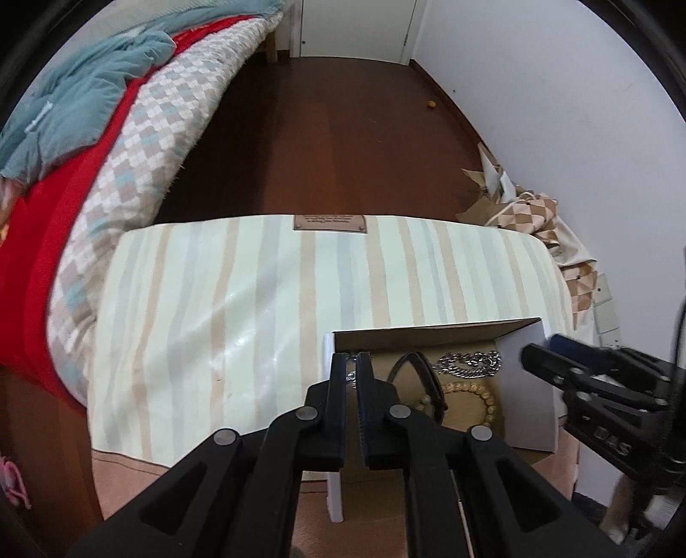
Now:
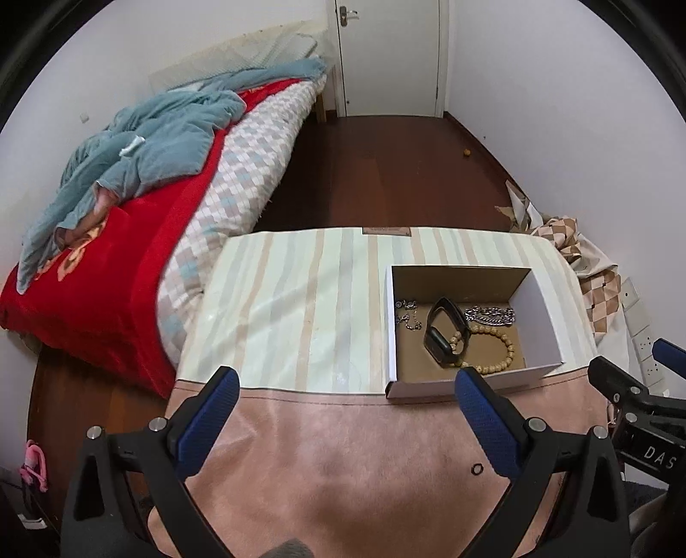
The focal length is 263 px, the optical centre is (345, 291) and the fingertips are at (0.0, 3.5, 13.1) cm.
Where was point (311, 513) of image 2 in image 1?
out of view
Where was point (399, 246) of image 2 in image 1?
[348, 249]
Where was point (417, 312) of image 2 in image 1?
[374, 364]
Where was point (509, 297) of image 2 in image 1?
[496, 337]
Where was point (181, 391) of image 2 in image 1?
[99, 462]
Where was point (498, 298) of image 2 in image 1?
[482, 339]
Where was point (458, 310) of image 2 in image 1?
[430, 369]
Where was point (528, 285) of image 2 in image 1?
[528, 334]
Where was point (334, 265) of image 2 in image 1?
[249, 286]
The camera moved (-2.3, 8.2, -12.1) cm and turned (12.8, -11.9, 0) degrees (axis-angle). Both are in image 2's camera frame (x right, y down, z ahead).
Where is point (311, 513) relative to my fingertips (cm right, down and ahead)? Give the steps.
Match in image 1: out of view, so can't triangulate
Estimated depth: about 18.6 cm
Right of the camera: about -3.2 cm
Down from the camera: about 21.4 cm
From the fingertips = (right, down, depth) - fingertips = (-3.2, 21.4, 18.6) - (0.0, 3.5, 13.1) = (-3.2, 17.9, 5.5) cm
If I closed now, would that point be between the fingertips? no
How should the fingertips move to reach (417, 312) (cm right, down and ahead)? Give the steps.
Match in image 1: (374, 364)
Lens distortion: small
Without the rotation = (374, 364) rotated by (-12.8, 11.9, 0) degrees = (437, 439)
Disparity in y = 439 - 312 = 127 px
Pixels from centre = 439 - 291 = 148 px
Depth = (focal length * move down - pixels from centre * move ahead) / disparity = (263 * 8.2 - 148 * (-12.1)) / 127 = (2156.6 - (-1790.8)) / 127 = 3947.4 / 127 = 31.1 cm
Right of the camera: about 8.8 cm
Down from the camera: about 2.5 cm
From the fingertips = (right, down, depth) - fingertips = (8.8, 2.5, 31.1) - (0.0, 3.5, 13.1) = (8.8, -1.0, 18.0) cm
If I closed now, would that point be between the fingertips? no
